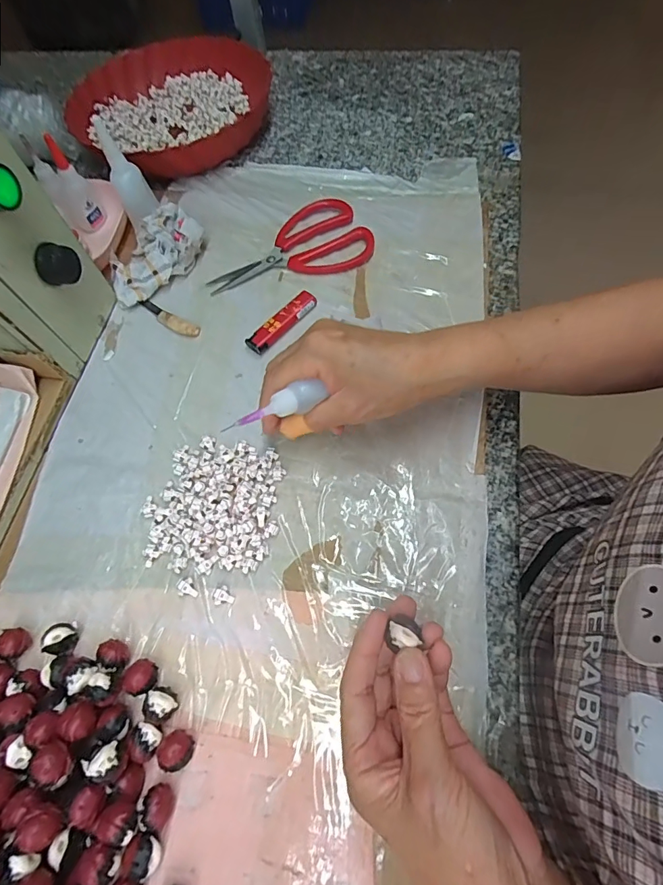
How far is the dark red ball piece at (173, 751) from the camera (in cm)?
26.1
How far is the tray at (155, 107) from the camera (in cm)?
53.0
